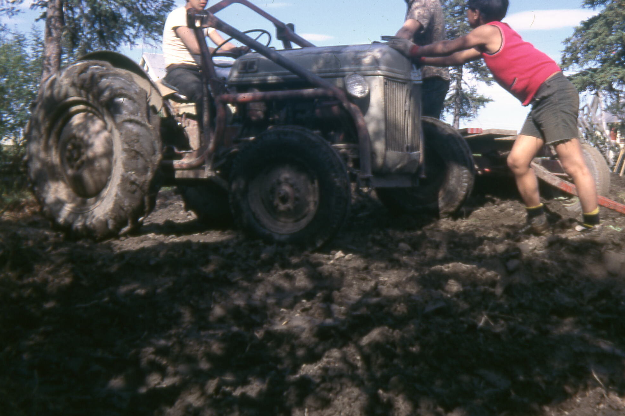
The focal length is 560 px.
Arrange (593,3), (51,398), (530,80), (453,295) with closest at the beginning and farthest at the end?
(51,398) < (453,295) < (530,80) < (593,3)

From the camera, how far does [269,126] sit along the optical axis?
4.80 metres

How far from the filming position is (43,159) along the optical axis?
4438 millimetres

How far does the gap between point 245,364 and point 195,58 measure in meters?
3.24

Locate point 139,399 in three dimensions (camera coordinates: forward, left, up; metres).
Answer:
(2.14, 0.65, -0.72)

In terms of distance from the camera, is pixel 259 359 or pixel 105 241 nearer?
pixel 259 359

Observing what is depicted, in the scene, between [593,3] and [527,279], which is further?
[593,3]

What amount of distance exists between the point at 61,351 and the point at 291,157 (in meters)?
2.17

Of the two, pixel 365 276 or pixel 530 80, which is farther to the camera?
pixel 530 80

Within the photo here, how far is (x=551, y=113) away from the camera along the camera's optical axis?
4125 mm

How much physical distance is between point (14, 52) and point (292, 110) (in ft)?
6.82

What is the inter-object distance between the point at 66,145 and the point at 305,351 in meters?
2.94

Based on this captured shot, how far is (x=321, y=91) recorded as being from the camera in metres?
4.38

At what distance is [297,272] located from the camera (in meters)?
3.53

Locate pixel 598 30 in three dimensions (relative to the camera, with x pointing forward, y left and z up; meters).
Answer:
(11.61, -6.05, 3.74)

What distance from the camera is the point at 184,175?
15.0 feet

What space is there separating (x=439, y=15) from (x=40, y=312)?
4287mm

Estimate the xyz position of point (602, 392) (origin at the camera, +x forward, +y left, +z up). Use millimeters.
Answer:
(2151, -1138, -723)

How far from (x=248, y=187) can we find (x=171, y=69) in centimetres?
155

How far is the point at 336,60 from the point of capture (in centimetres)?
466

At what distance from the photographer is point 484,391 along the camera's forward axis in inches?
85.0

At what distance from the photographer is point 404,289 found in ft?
10.3

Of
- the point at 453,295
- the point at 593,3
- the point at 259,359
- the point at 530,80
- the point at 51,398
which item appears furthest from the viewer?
the point at 593,3
